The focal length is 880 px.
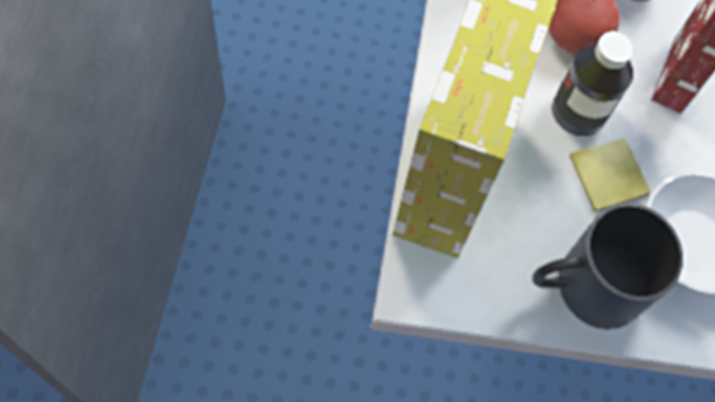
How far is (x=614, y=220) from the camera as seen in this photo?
2.462 feet

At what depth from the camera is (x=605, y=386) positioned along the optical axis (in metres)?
1.67

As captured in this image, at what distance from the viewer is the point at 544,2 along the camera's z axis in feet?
2.13

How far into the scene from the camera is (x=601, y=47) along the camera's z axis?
74.2 centimetres
